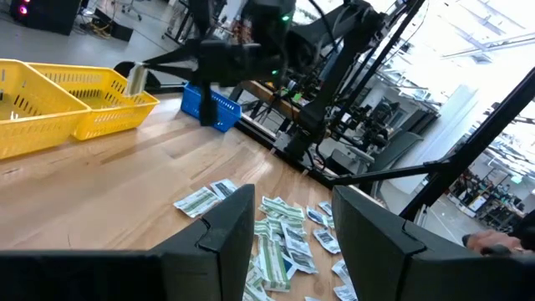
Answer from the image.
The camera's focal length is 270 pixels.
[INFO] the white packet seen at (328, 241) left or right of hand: right
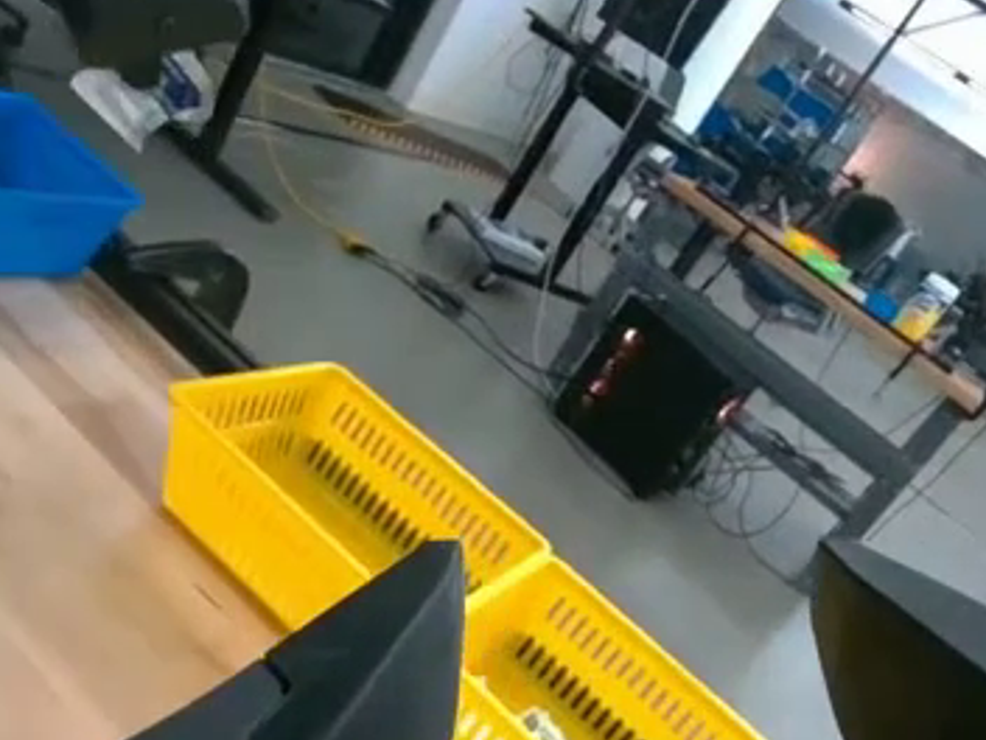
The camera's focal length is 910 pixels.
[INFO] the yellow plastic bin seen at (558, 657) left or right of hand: left
